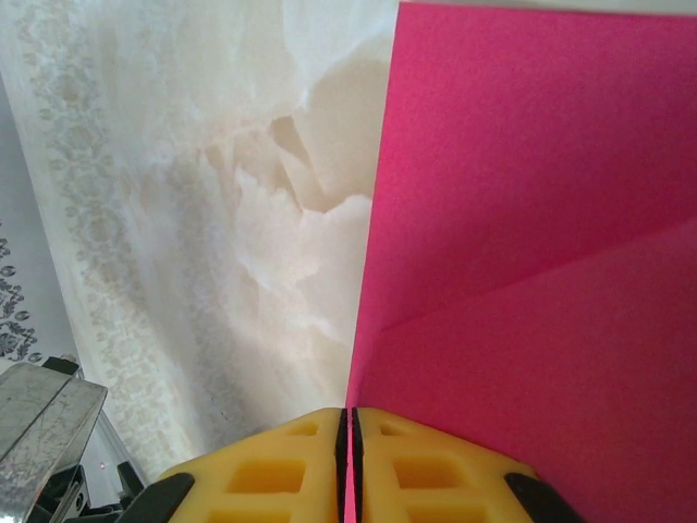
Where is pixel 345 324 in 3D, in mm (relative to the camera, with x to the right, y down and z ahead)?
(-1, 13, 94)

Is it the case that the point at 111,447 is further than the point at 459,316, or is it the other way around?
the point at 111,447

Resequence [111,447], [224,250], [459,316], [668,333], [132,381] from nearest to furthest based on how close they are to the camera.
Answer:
[668,333]
[459,316]
[224,250]
[132,381]
[111,447]

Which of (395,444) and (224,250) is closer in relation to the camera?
(395,444)

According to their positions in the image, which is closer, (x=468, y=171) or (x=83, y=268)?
(x=468, y=171)

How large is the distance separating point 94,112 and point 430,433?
0.707 ft

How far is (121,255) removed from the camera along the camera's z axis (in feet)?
0.76

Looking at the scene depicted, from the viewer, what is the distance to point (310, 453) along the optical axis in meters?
0.07

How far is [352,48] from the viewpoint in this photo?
73mm

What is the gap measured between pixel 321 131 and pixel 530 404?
0.199 feet

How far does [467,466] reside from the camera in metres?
0.07

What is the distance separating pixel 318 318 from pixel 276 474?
0.125ft

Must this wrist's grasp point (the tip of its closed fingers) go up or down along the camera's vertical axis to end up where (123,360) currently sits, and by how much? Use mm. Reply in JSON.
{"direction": "down", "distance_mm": 33}

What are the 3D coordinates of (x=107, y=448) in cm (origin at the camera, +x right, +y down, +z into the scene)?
(-28.5, 21.5, 50.0)

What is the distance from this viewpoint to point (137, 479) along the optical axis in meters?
0.40

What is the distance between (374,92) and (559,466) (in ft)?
0.21

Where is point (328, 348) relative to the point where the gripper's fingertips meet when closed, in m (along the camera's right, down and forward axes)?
(-0.005, -0.016, 0.008)

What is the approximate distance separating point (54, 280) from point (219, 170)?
0.54 metres

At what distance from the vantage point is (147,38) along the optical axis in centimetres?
13.6

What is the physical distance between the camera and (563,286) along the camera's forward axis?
0.06 meters

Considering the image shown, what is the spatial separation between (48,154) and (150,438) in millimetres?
234

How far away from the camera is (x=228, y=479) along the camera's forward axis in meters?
0.06

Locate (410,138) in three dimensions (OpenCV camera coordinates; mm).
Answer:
(10, -20, 67)

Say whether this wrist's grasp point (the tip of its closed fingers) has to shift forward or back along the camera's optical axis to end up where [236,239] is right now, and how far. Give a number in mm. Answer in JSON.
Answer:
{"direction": "forward", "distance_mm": 30}

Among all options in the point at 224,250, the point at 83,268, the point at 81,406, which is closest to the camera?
the point at 81,406

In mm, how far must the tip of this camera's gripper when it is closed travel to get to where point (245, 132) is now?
74

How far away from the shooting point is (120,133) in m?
0.18
